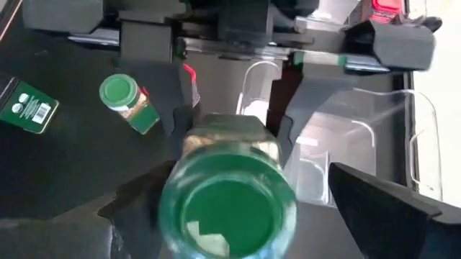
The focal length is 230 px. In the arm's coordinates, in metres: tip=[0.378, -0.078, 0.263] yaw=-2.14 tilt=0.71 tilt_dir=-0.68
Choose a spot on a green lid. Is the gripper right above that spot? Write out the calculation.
Green lid: pixel (227, 211)
Going straight down, the gripper lands at: (255, 171)
Offset right in the image ≈ -0.016 m
Offset up in the image ≈ -0.018 m
Image right, in the arm's axes = (cos(yaw), sin(yaw)) = (cos(-2.14), sin(-2.14)) = (-0.539, -0.842)
Image up, in the arm's axes = (-sin(yaw), cos(yaw)) = (0.842, -0.539)
Move = offset right × image right + offset up × image up = -0.016 × (-0.539, -0.842) + (-0.018) × (0.842, -0.539) = (-0.007, 0.023) m
Target = tip + move = (0.378, -0.078) + (-0.007, 0.023) = (0.371, -0.055) m
Length of the move = √((-0.007)² + 0.023²) = 0.024 m
Lined up (within 0.02 m)? 0.024 ≥ 0.02, so no
